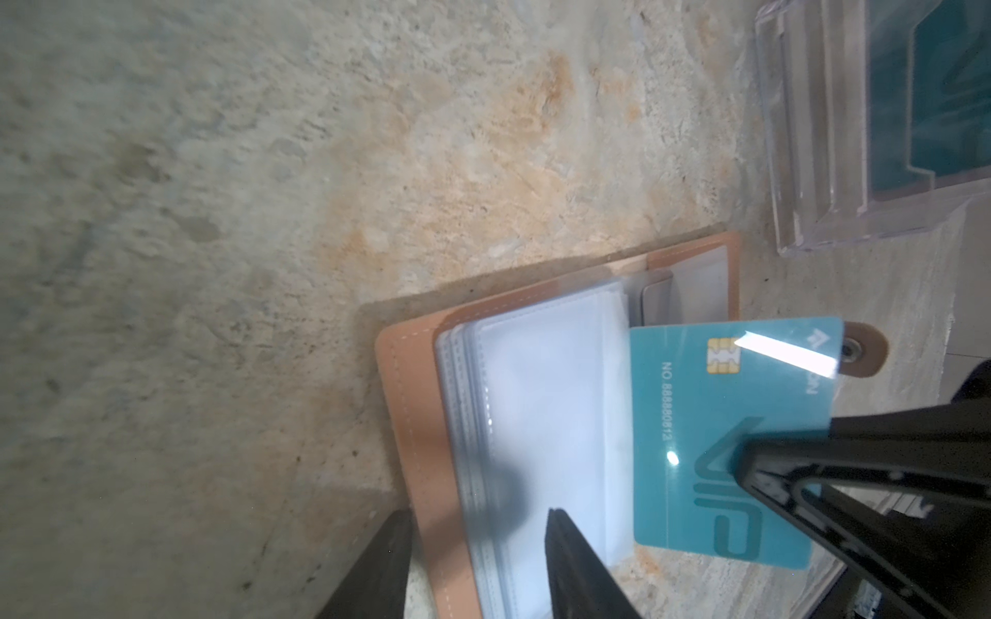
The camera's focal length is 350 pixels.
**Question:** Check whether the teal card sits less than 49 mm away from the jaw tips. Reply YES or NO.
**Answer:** NO

